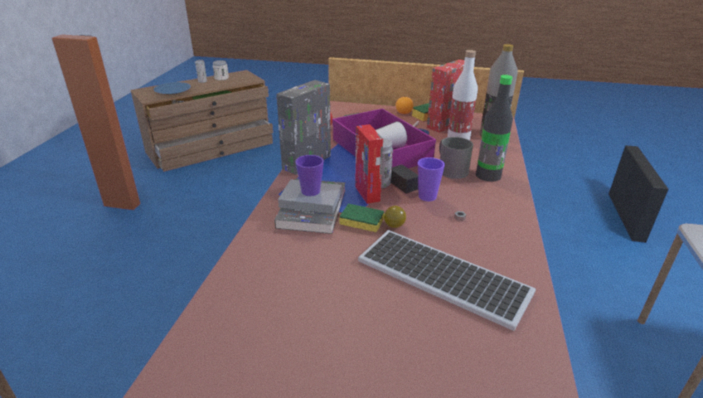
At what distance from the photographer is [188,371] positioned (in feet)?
2.686

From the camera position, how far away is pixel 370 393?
0.785 metres

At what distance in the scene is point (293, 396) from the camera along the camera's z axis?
0.778 metres

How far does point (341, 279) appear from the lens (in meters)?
1.022

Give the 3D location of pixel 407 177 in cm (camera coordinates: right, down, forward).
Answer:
(15.6, -6.1, 132.2)

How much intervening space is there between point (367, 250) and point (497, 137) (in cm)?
52.4

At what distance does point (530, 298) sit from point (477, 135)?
2.730 feet

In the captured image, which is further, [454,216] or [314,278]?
[454,216]

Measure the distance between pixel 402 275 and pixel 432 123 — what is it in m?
0.830

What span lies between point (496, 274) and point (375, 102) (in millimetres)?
1114

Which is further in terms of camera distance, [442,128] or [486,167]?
[442,128]

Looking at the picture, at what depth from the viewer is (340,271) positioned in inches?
41.16

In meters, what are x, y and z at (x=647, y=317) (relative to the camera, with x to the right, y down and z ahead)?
(1.158, 0.466, 1.862)

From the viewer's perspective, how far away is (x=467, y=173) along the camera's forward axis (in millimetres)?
1415

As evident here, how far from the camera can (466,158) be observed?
137.8cm

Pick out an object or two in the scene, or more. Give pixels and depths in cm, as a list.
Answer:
- box (310,203): 118.7 cm
- cup (310,174): 117.1 cm

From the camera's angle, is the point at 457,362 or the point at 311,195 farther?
the point at 311,195

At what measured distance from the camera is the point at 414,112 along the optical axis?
180.4 cm
